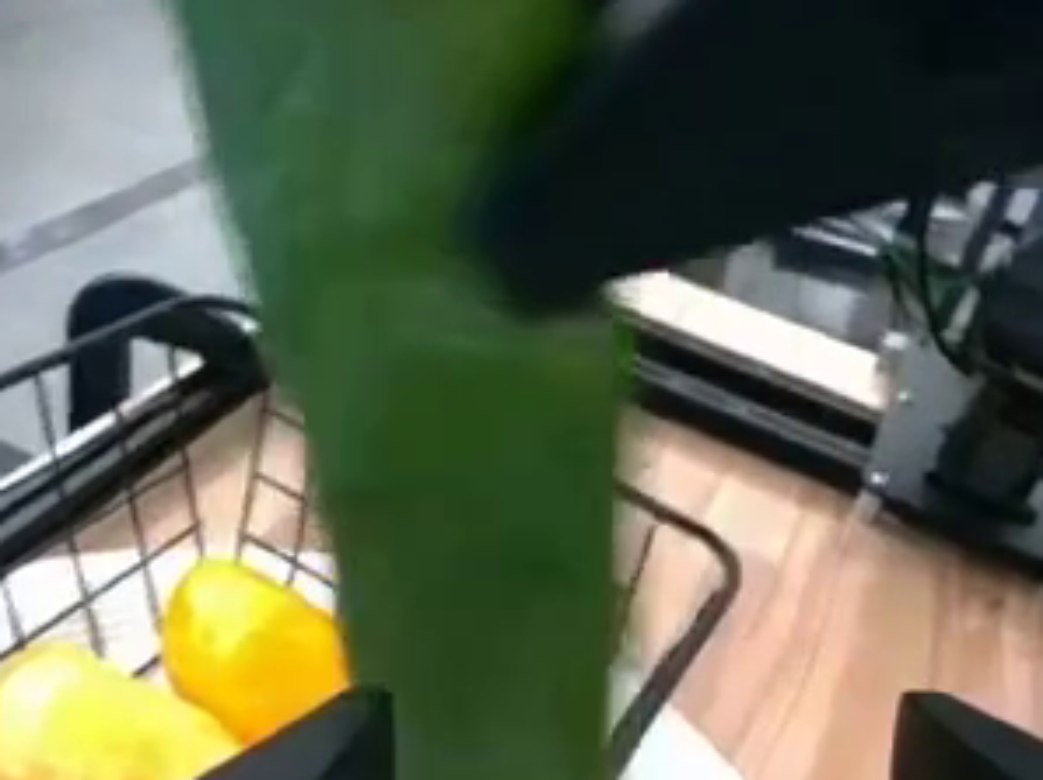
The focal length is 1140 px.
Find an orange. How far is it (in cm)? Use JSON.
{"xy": [250, 641], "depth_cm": 38.5}
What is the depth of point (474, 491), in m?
0.12
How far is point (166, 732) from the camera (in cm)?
35.0
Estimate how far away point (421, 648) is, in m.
0.13
